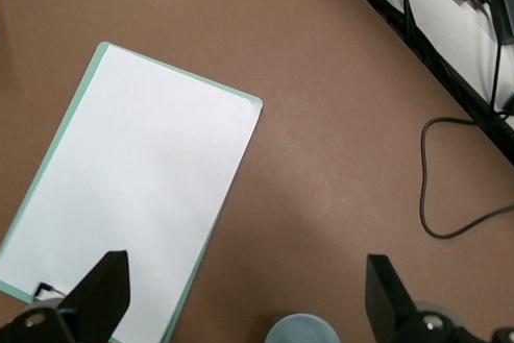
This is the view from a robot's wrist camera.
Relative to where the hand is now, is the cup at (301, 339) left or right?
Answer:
Right
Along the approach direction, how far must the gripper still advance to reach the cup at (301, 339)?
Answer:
Roughly 173 mm
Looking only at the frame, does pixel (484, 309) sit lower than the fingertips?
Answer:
Yes
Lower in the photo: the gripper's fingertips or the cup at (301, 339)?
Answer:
The cup at (301, 339)
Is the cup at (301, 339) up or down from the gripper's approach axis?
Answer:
Down
